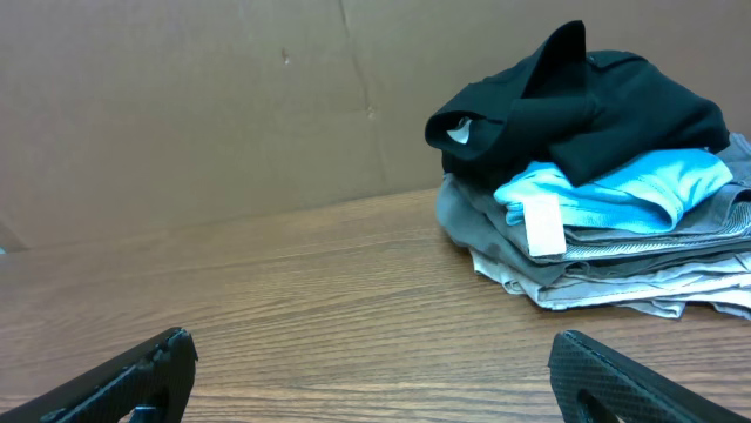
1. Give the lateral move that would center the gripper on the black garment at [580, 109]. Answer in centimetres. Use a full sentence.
Lining my fingers up with the black garment at [580, 109] takes a sideways move of 17.1 cm right.
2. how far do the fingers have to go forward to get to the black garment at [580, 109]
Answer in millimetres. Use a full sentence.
Along where the gripper points, the separation between its tips and the black garment at [580, 109] is 250 mm.
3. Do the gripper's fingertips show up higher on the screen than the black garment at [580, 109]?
No.
